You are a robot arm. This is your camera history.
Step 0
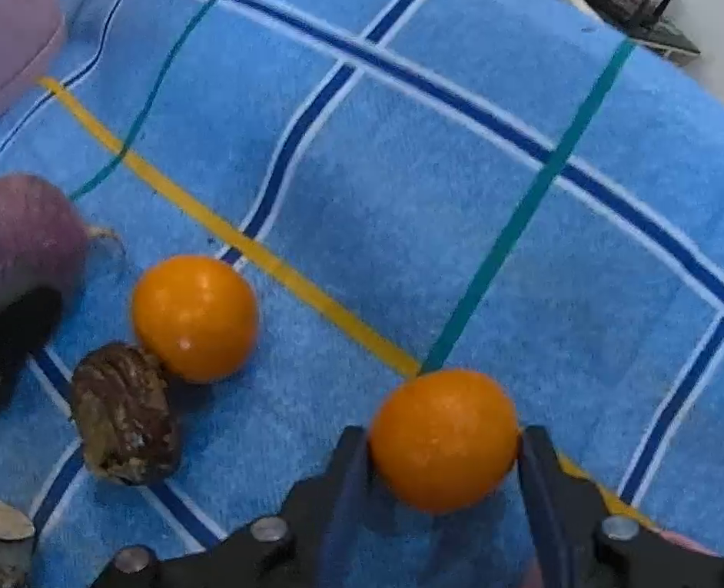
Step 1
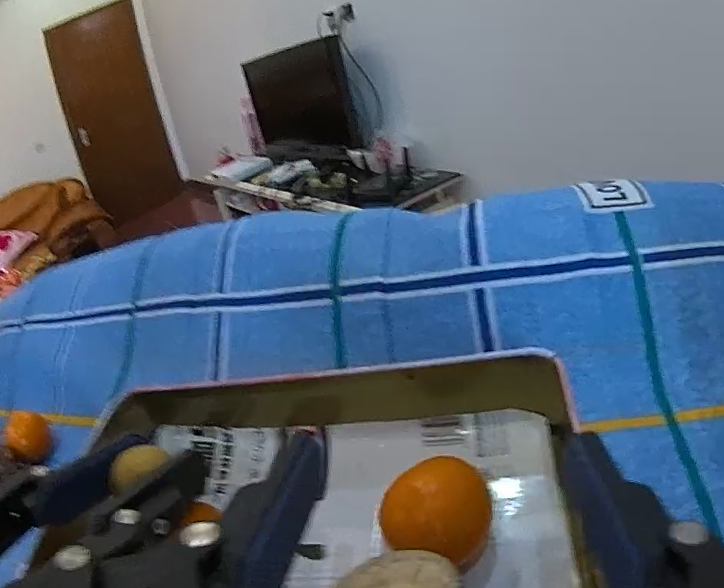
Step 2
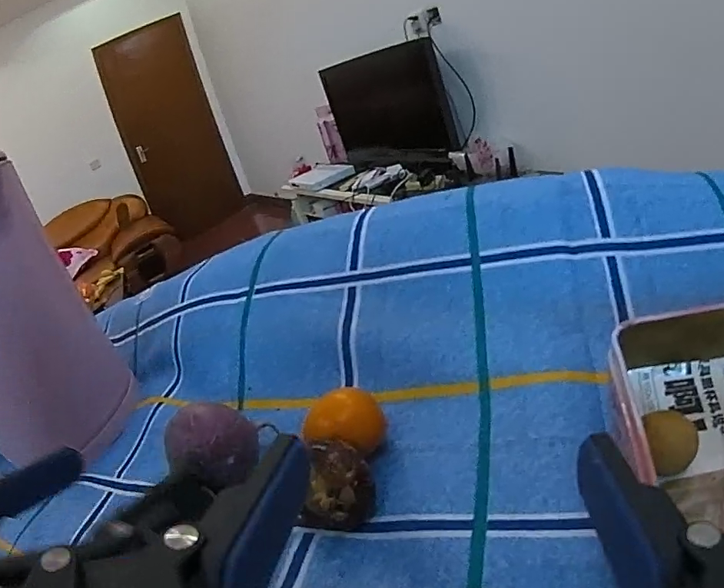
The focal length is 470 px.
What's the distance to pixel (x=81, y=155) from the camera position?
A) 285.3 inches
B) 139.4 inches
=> B
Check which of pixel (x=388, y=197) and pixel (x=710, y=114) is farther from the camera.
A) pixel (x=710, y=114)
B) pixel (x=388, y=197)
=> B
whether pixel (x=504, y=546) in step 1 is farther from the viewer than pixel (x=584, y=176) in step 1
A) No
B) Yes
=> A
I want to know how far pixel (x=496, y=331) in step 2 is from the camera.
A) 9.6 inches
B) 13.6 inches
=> A
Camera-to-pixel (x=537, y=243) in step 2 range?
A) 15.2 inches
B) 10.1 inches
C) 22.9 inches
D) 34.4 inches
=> B
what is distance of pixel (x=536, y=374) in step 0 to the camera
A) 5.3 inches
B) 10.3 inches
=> A
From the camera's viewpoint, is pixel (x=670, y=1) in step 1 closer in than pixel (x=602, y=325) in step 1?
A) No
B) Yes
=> A
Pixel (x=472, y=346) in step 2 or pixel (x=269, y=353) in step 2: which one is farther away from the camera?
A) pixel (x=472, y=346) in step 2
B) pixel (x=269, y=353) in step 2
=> B
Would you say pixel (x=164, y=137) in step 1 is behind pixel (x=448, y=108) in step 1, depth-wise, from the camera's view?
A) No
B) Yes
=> B
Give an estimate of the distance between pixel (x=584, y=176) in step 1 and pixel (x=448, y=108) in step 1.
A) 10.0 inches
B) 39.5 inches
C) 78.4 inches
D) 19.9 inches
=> D
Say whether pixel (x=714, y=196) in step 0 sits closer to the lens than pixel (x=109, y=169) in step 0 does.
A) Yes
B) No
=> A
